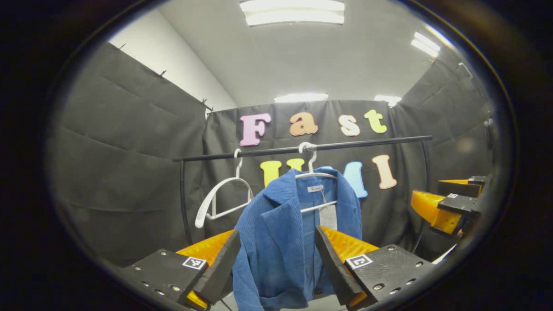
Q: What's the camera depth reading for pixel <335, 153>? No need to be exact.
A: 1.0m
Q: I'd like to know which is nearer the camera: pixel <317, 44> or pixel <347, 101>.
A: pixel <347, 101>
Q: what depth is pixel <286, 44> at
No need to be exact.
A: 1.6m
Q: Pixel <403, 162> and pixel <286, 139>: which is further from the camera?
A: pixel <286, 139>
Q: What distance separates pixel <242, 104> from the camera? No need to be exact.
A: 3.2m
